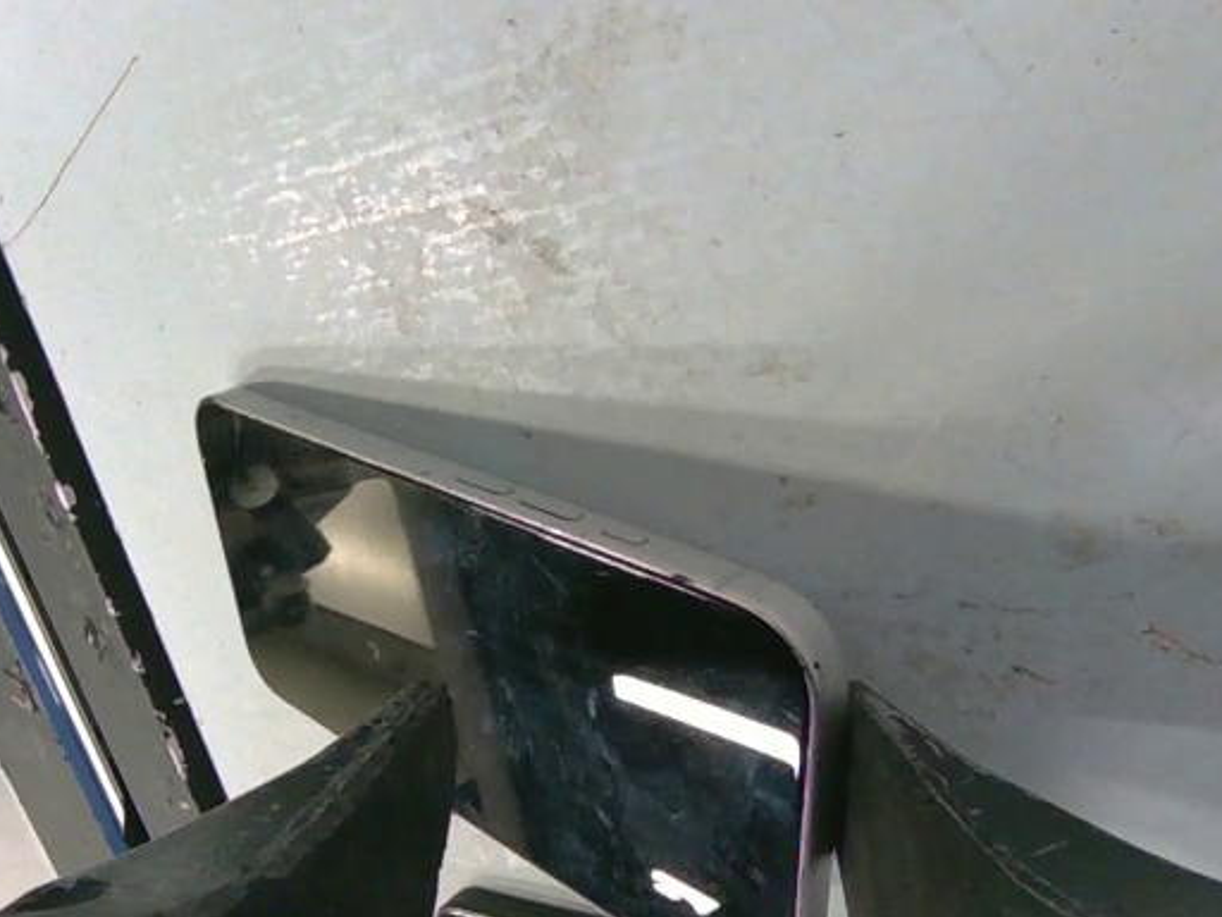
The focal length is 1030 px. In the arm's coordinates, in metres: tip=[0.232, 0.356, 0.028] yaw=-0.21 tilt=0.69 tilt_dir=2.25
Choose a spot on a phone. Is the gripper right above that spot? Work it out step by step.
Phone: pixel (633, 662)
Where the gripper would land: (633, 698)
Gap right in the picture ≈ 0.000 m
Gap up in the picture ≈ 0.007 m
Picture right, in the arm's axes = (cos(yaw), sin(yaw)) = (cos(-0.21), sin(-0.21)) = (0.978, -0.208)
Picture up, in the arm's axes = (-sin(yaw), cos(yaw)) = (0.208, 0.978)
Move = gap right · picture right + gap up · picture up = 0.000 · (0.978, -0.208) + 0.007 · (0.208, 0.978) = (0.001, 0.007) m
New position = tip + move = (0.232, 0.356) + (0.001, 0.007) = (0.233, 0.363) m
Length of the move = √(0.001² + 0.007²) = 0.007 m
Lined up (within 0.02 m)? 0.007 < 0.02, so yes
